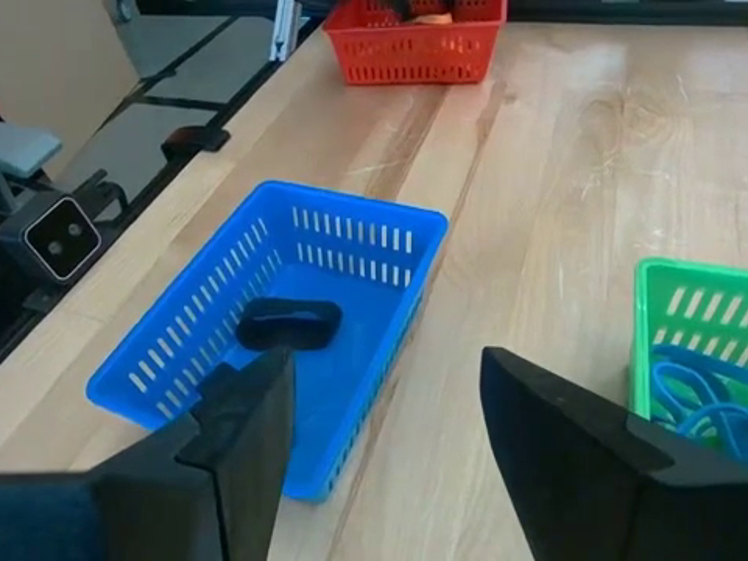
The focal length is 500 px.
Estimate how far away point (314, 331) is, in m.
0.273
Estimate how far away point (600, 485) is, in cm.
6.6
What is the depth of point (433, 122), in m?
0.413
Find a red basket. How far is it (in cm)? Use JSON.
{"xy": [390, 52], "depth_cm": 43.2}
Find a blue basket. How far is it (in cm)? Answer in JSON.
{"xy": [310, 243], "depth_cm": 30.4}
